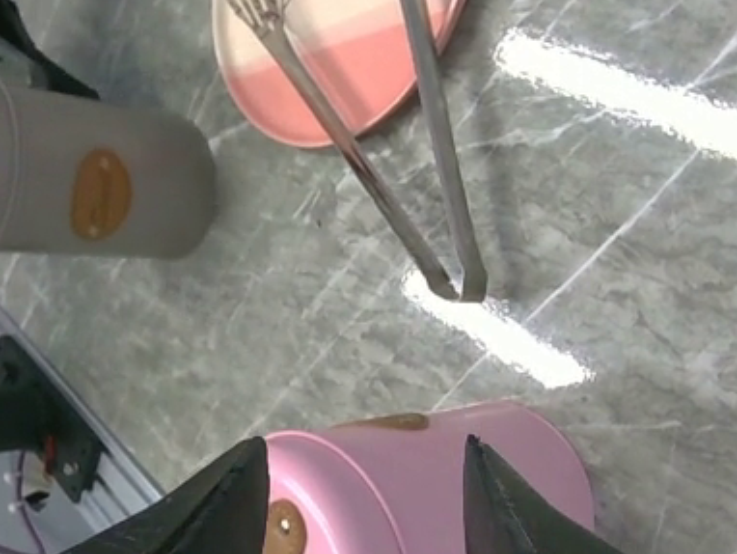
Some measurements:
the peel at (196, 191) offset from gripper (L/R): can't see any peel
